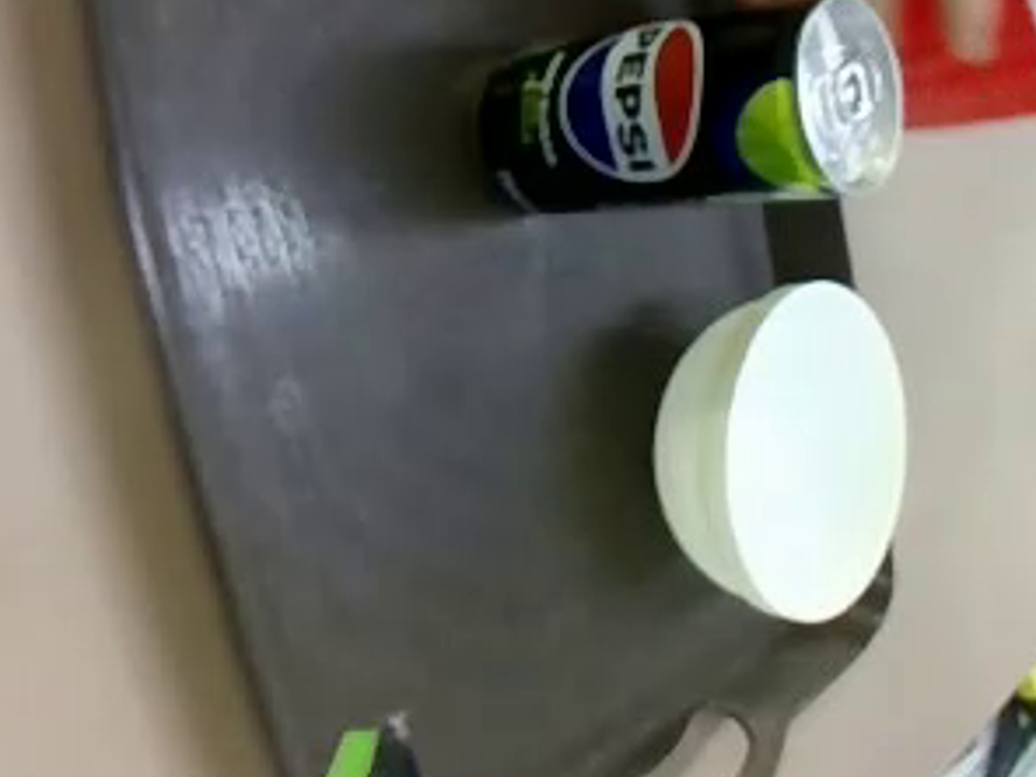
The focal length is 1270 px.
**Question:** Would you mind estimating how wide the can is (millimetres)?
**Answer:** roughly 45 millimeters

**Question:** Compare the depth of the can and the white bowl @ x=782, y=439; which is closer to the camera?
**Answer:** the can

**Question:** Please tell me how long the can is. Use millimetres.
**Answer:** roughly 118 millimeters

